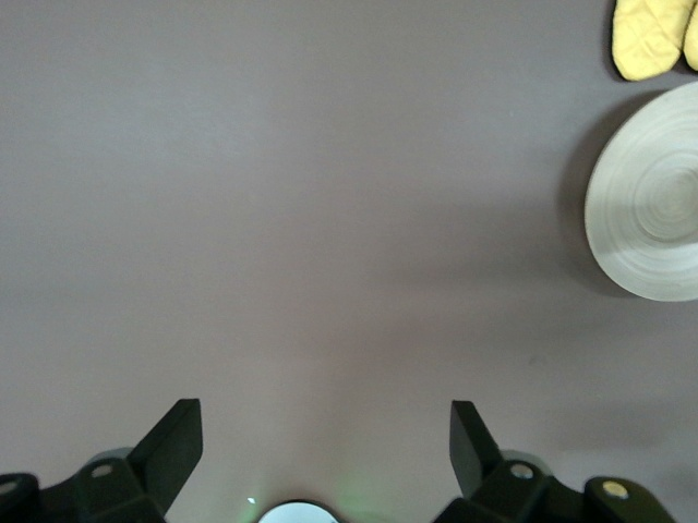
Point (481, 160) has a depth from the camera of 58.6 cm.
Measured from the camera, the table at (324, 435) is 68.1 cm away.
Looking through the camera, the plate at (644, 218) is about 59.5 cm away.
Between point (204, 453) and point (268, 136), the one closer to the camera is point (268, 136).
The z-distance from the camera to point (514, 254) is 62.3 cm.
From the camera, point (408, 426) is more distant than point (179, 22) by 16.1 cm.
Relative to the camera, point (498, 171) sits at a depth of 59.1 cm.
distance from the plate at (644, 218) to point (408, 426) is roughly 47.0 cm
